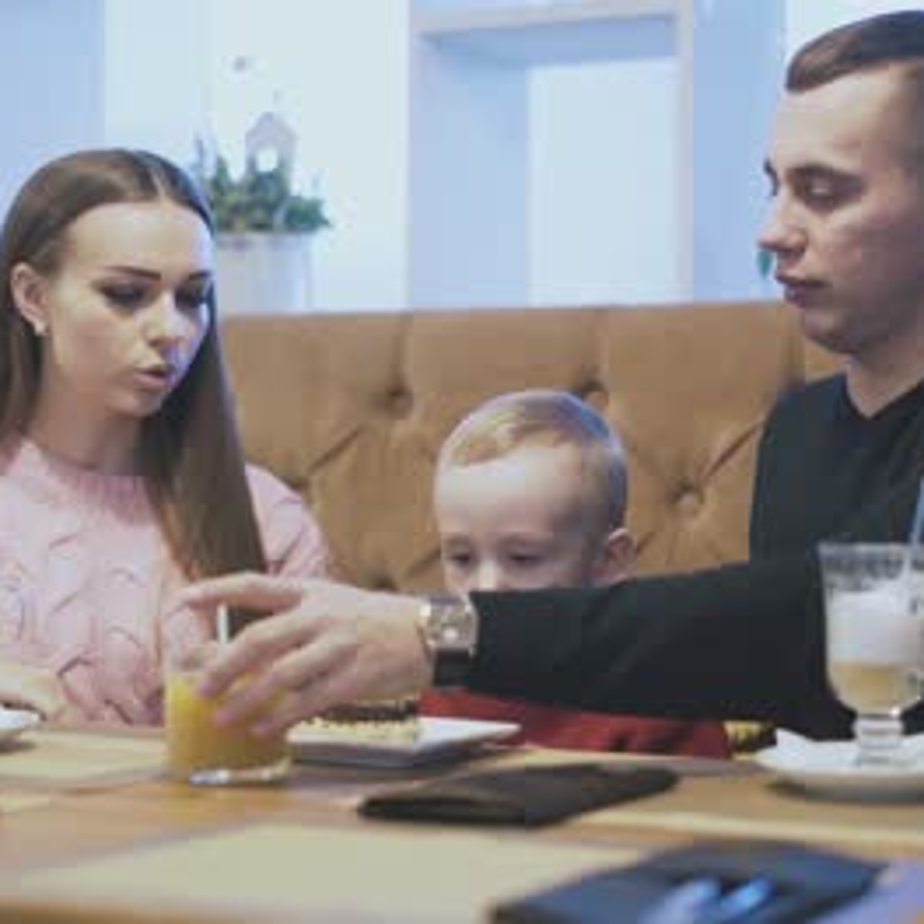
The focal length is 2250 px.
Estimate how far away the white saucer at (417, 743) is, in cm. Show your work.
Edges: (287, 737), (518, 734)
Physical size ≈ 18.8 cm
Size in pixels = sqrt((518 - 287)^2 + (737 - 734)^2) = 231 px
Depth = focal length * physical size / size in pixels = 2250 * 18.8 / 231 = 183.1 cm
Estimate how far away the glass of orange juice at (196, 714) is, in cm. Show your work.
Edges: (215, 608), (287, 773)
Physical size ≈ 13.6 cm
Size in pixels = sqrt((287 - 215)^2 + (773 - 608)^2) = 180 px
Depth = focal length * physical size / size in pixels = 2250 * 13.6 / 180 = 170.0 cm
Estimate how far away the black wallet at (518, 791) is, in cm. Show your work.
Edges: (358, 805), (670, 789)
Physical size ≈ 20.9 cm
Size in pixels = sqrt((670 - 358)^2 + (805 - 789)^2) = 312 px
Depth = focal length * physical size / size in pixels = 2250 * 20.9 / 312 = 150.7 cm
